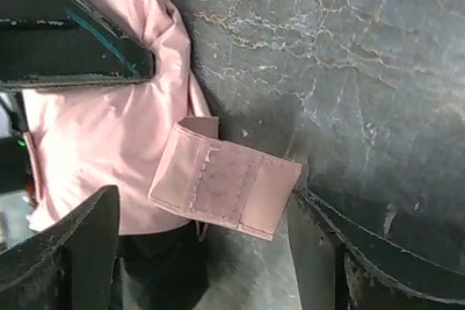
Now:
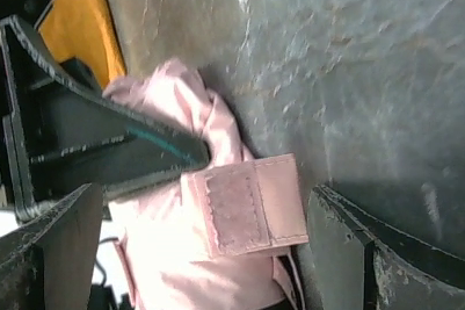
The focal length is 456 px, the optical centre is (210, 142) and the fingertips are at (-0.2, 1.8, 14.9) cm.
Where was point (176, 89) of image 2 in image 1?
out of view
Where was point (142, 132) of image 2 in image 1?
[84, 23]
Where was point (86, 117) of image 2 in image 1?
out of view
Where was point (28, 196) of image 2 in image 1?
out of view
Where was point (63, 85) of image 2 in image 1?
out of view
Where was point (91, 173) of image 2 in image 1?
[12, 51]
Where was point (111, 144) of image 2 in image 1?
[47, 26]
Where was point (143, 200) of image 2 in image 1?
[70, 97]
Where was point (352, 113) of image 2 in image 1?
[343, 115]
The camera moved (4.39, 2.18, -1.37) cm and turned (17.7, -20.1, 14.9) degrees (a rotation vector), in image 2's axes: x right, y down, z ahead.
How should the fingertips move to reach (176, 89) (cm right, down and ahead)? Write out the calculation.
In image 1: out of view, so can't triangulate
Depth by eye ~ 20.8 cm
Right of the camera = (x - centre x) * depth / focal length = (176 - 210) * 20.8 / 456 = -1.6 cm
Down from the camera = (y - centre y) * depth / focal length = (89 - 142) * 20.8 / 456 = -2.4 cm
Offset = (right, down, depth) - fingertips = (-1.6, -2.4, 20.8) - (-0.2, 1.8, 14.9) = (-1.4, -4.2, 5.9) cm
If I closed now, would that point be between the fingertips? no
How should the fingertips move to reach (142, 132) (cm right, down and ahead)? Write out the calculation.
In image 1: (84, 23)
Lens distortion: small
With the camera's turn undone = (84, 23) rotated by (-17.7, 20.1, -14.9) degrees = (241, 182)
Parallax in x = 241 - 142 = 99 px
Pixels from centre = 241 - 210 = 31 px
Depth = (focal length * move right - pixels from centre * move ahead) / parallax = (456 * 4.39 - 31 * (-1.37)) / 99 = (2001.84 - (-42.47)) / 99 = 2044.31 / 99 = 20.6 cm
Right of the camera = (x - centre x) * depth / focal length = (142 - 210) * 20.6 / 456 = -3.1 cm
Down from the camera = (y - centre y) * depth / focal length = (132 - 142) * 20.6 / 456 = -0.5 cm
Offset = (right, down, depth) - fingertips = (-3.1, -0.5, 20.6) - (-0.2, 1.8, 14.9) = (-2.9, -2.3, 5.7) cm
If I closed now, would that point be between the fingertips? no
